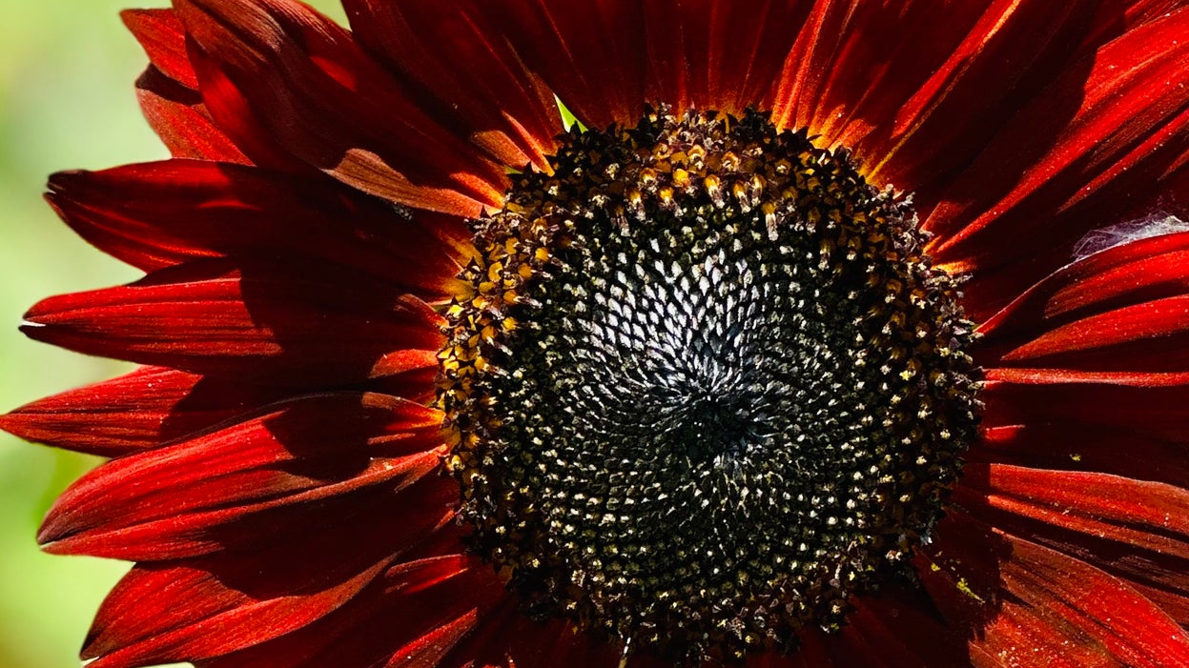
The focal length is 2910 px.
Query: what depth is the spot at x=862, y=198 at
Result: 34.9 cm
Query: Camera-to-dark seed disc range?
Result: 34.7 cm
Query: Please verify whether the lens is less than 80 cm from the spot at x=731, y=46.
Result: Yes
